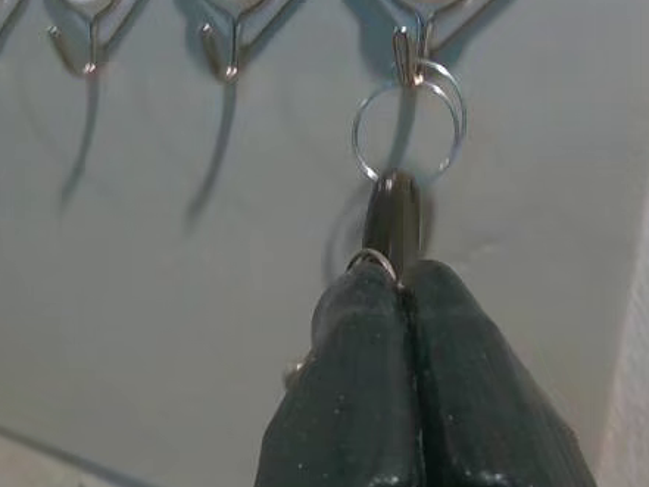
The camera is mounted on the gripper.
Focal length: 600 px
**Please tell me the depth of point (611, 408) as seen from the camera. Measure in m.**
Looks like 0.146 m.

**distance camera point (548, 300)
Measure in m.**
Its depth is about 0.148 m.

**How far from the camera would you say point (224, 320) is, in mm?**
Around 193 mm.

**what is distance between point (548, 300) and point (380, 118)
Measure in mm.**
approx 65 mm

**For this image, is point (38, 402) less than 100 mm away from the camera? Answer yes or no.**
no

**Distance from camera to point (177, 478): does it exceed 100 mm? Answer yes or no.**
yes

